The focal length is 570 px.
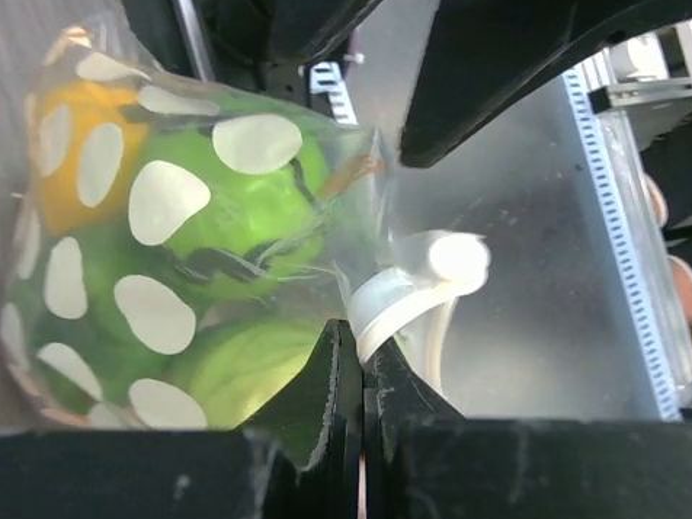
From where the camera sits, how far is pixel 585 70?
0.717 metres

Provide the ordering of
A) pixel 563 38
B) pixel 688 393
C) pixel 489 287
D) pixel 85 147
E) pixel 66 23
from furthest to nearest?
pixel 688 393 → pixel 489 287 → pixel 66 23 → pixel 85 147 → pixel 563 38

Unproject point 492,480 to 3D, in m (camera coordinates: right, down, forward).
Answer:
(0.008, 0.013, 0.032)

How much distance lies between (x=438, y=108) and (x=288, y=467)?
175mm

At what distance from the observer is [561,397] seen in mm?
593

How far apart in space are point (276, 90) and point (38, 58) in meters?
0.162

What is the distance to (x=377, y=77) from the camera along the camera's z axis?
20.61 inches

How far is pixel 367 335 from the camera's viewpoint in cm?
12.6

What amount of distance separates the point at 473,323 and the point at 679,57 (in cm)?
60.7

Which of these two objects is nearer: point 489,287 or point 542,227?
point 489,287

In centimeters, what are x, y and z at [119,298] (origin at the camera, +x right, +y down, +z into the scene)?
(-7.6, 1.3, 19.6)

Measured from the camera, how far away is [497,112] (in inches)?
7.71

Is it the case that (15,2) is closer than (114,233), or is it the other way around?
(114,233)

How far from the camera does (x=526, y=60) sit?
184 millimetres

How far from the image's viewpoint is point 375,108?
51.6cm

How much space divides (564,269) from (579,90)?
23.8cm

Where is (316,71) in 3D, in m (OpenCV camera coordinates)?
(-0.025, -0.159, 0.487)

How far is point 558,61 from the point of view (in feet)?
0.598

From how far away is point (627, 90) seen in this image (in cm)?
72.5

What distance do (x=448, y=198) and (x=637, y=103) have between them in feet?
1.239

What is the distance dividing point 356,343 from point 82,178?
132 millimetres

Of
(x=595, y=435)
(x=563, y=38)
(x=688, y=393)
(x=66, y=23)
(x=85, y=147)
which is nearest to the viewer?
(x=595, y=435)

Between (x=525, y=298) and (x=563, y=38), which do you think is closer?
(x=563, y=38)
